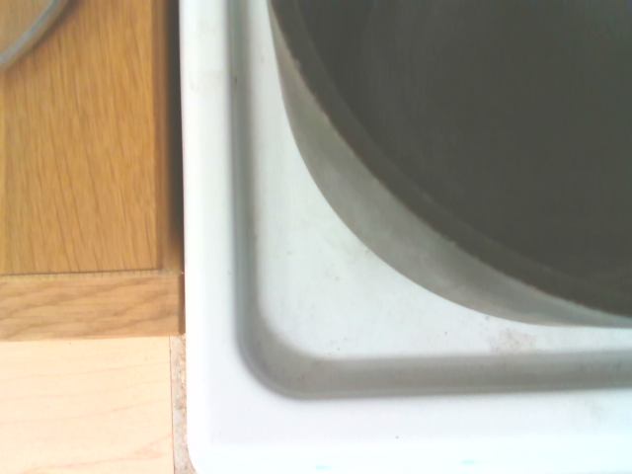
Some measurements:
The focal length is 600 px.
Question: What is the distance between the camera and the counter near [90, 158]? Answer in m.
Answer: Approx. 0.212m.

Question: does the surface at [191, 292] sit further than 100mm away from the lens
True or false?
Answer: True.

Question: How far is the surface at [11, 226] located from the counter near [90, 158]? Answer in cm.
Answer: Approx. 3.6cm.

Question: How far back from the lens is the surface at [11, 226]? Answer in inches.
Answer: Approx. 8.3in.

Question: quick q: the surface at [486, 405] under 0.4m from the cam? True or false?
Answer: True.

